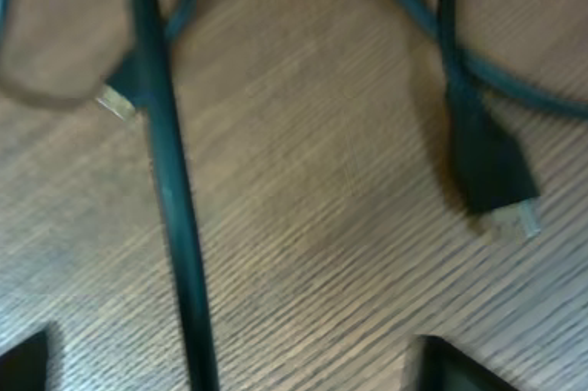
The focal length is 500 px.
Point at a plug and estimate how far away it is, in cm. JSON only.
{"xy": [488, 167], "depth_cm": 15.3}
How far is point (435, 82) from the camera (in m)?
0.17
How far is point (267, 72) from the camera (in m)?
0.17
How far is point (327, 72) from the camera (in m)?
0.17
